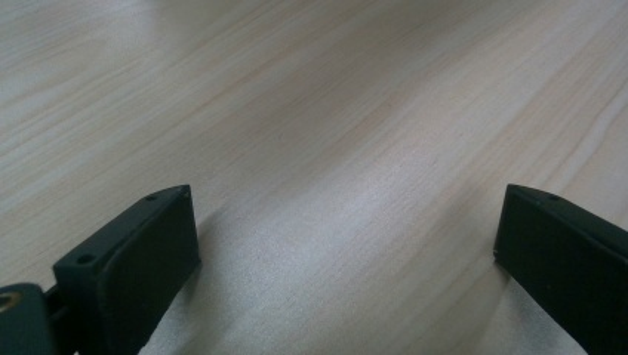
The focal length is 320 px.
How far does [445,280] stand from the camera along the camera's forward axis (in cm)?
9.9

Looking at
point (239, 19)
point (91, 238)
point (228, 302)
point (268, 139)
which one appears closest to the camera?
point (91, 238)

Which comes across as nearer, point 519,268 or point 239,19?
point 519,268

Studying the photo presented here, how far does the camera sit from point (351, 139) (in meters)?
0.12

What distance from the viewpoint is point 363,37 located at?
0.15 meters

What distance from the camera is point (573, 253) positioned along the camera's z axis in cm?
6.1

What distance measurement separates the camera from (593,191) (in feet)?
0.37

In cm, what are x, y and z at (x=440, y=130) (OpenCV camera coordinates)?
(4.9, -1.8, 12.3)

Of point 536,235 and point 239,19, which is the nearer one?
point 536,235

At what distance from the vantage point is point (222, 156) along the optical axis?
0.12 metres

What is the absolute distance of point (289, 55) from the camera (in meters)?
0.14

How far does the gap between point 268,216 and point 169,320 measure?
0.139 feet

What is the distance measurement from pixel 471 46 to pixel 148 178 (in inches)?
5.73

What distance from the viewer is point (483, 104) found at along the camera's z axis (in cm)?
12.9

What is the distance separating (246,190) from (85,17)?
0.413 ft

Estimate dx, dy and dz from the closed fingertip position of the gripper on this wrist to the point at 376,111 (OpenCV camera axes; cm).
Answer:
(1.5, -3.4, 1.4)

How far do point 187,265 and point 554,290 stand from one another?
0.09 meters

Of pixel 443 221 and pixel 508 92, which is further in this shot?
pixel 508 92

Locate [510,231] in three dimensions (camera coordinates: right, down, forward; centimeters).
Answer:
(4.8, 1.3, 7.9)

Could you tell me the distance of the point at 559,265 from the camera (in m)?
0.07

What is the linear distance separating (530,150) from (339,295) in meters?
0.09

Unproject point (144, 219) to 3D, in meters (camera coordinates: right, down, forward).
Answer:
(-0.037, 0.009, 0.070)

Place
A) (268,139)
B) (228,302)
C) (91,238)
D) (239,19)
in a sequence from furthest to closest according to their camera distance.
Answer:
(239,19)
(268,139)
(228,302)
(91,238)

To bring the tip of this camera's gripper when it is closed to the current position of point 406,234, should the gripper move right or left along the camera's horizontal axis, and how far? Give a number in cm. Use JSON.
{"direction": "right", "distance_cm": 2.1}

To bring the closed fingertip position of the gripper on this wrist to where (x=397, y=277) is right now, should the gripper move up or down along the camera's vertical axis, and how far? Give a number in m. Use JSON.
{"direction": "down", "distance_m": 0.023}

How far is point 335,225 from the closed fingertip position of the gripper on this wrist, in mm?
11
